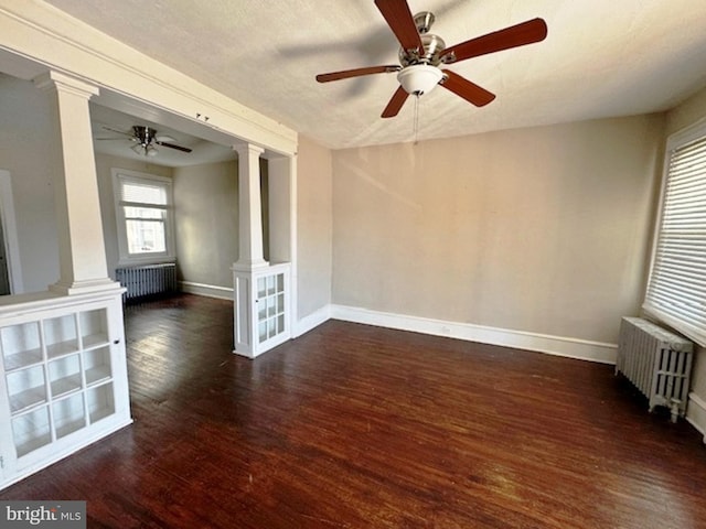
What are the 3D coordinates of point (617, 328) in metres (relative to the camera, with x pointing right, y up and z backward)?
(2.90, -0.71, -3.22)

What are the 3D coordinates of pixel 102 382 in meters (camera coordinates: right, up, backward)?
(-1.74, -0.82, -2.04)

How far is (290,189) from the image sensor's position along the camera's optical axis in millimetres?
3666

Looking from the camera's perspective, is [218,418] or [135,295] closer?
[218,418]

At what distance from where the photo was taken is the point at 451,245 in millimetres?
3898

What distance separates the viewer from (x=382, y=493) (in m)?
1.65

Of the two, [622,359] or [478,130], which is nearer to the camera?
[622,359]

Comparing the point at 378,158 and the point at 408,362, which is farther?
the point at 378,158

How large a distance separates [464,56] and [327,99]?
145 cm

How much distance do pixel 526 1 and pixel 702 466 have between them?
298cm

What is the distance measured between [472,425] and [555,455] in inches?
20.4

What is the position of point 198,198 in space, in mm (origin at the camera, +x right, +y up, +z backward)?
(-3132, 1326, -5945)

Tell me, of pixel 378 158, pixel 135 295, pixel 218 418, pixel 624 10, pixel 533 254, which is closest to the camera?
pixel 624 10

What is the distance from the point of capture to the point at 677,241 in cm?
261

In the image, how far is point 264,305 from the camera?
3508mm

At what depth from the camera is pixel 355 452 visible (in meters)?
1.95

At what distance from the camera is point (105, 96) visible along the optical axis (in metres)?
2.02

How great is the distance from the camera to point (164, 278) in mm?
6008

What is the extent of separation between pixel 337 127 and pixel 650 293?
372 cm

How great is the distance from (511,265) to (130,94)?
4.01 meters

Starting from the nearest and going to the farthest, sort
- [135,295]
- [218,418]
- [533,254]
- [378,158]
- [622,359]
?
[218,418] < [622,359] < [533,254] < [378,158] < [135,295]

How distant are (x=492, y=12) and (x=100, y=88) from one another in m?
2.42

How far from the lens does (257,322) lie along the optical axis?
11.0ft
